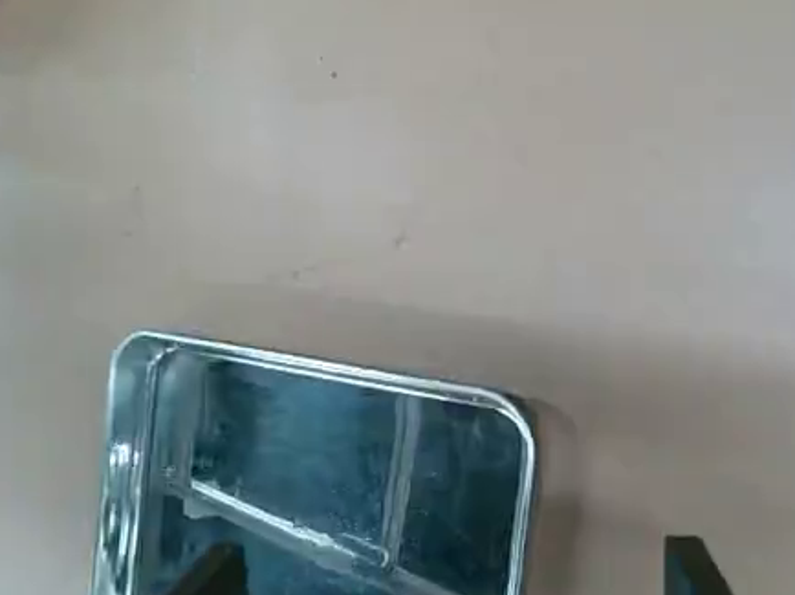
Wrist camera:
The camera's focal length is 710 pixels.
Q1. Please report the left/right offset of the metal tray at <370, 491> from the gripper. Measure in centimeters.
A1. Approximately 6.0 centimeters left.

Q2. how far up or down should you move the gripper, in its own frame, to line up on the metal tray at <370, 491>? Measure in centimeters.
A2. Go 7.3 centimeters down.

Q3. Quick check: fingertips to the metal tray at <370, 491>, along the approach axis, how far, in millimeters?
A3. Around 208 millimeters forward.

